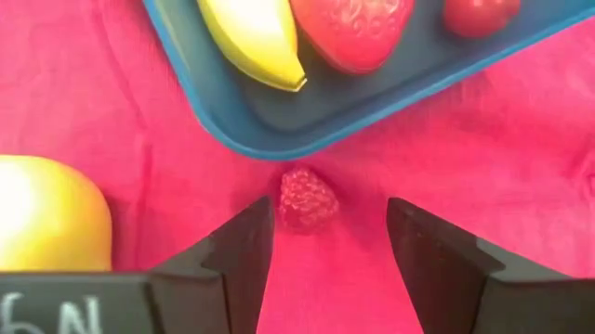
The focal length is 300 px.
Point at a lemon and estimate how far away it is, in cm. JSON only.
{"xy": [46, 223], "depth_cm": 9.5}
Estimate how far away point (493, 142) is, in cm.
13.3
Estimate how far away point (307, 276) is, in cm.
13.1
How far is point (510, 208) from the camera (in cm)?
13.4
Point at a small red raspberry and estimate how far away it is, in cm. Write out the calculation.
Position in the image: (307, 197)
Edge pixels: (281, 180), (326, 225)
Apparent size = √((326 − 281)² + (225 − 180)²) = 64 px
Physical size ≈ 2.8 cm
Distance from the camera = focal length × physical size ÷ apparent size = 300 × 2.8 ÷ 64 = 13.1 cm
